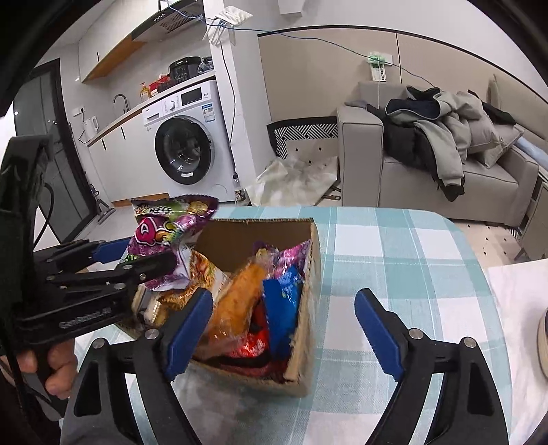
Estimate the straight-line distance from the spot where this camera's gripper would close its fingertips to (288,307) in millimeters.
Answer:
16

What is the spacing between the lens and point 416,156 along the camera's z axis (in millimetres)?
770

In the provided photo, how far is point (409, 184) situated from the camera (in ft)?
2.913

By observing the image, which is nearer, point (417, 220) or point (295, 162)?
point (417, 220)

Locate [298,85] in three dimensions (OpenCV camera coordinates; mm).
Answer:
(119, -1244, 1395)

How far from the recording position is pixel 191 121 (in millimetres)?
1100

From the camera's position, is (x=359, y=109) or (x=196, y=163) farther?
(x=196, y=163)

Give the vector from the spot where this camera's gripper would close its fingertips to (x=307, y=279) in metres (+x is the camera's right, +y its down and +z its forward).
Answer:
(0.016, -0.006, 0.020)

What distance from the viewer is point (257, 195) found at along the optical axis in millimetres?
1315

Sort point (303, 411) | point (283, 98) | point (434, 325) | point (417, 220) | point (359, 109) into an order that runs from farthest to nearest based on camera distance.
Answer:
point (283, 98) > point (359, 109) > point (417, 220) > point (434, 325) > point (303, 411)

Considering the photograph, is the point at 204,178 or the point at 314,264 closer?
the point at 314,264

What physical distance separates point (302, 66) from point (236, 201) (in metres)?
1.237

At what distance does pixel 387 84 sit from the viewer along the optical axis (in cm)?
112.1

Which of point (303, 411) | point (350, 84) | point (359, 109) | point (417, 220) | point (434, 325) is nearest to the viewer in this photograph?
point (303, 411)

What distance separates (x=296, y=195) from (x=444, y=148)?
3.284ft

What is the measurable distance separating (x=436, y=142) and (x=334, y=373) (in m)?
1.001

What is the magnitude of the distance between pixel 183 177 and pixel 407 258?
154.2cm

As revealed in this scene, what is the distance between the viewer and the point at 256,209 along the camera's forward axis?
0.453 m

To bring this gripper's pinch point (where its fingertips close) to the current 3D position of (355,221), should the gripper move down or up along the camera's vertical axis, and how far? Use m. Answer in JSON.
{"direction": "up", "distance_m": 0.065}

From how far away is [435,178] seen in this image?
2.492ft

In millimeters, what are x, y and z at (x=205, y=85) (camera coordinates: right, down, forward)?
(-489, -947, 996)

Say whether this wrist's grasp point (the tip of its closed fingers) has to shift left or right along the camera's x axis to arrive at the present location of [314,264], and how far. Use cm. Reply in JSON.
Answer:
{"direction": "right", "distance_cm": 2.6}

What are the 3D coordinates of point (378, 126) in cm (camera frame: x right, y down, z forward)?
(42.3, -49.6, 77.9)

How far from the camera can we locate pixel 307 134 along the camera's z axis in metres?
1.617

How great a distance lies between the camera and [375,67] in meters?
1.107

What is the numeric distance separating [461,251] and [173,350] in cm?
39.5

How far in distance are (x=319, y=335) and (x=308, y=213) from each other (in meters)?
0.245
